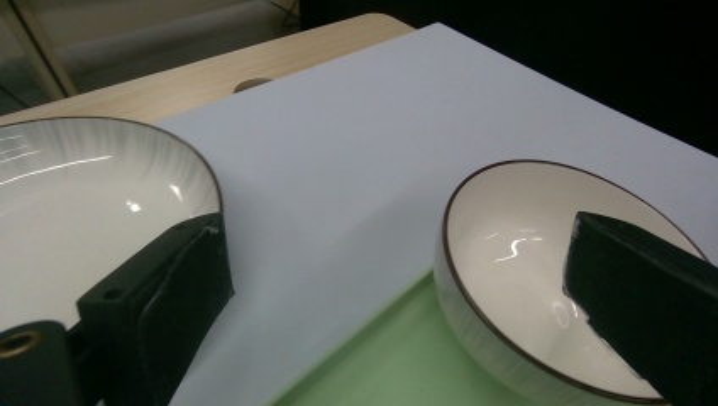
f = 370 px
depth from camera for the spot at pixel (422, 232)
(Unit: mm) 236 millimetres or so.
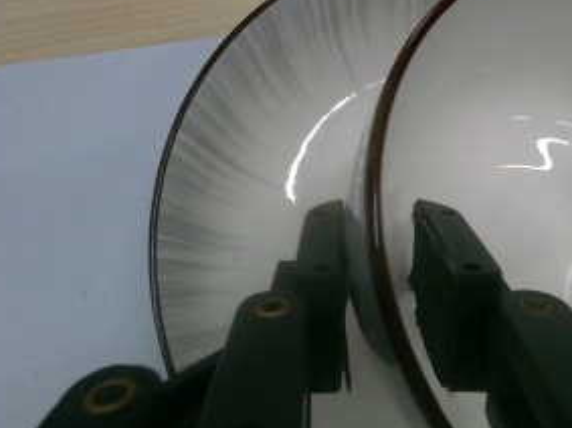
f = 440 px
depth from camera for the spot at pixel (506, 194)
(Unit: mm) 110 millimetres or so.
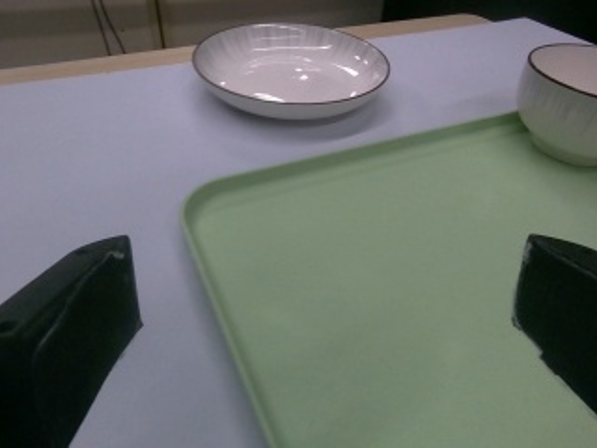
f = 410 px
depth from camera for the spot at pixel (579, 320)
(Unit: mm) 74 millimetres or so.
